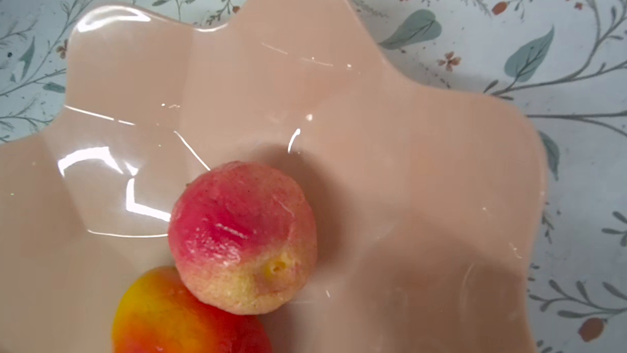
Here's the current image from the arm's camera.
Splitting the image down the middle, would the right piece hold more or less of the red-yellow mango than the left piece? less
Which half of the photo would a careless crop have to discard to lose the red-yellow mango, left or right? left
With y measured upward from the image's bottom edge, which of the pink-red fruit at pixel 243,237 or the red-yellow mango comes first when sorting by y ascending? the red-yellow mango
